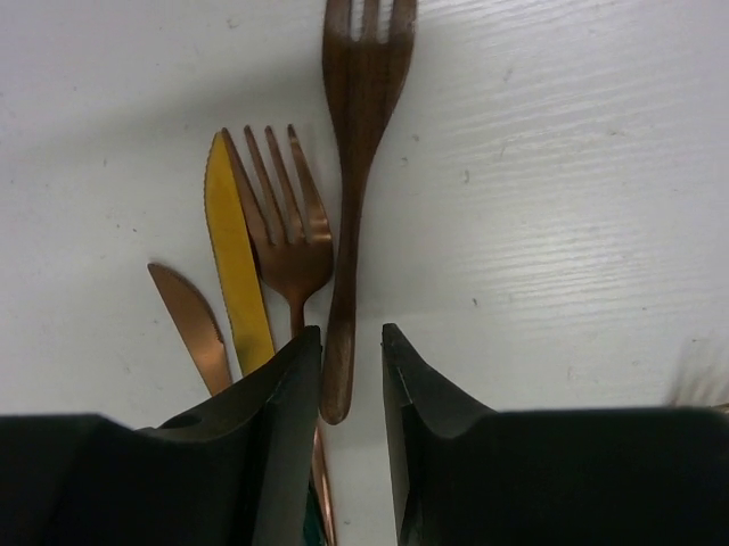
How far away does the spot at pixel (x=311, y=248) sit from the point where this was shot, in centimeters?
Somewhere near 15.0 cm.

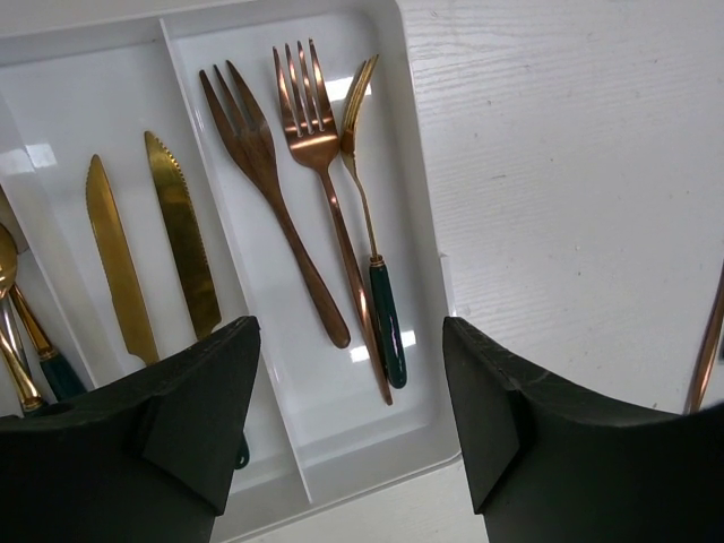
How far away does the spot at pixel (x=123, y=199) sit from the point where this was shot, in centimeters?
Somewhere near 21.9 cm.

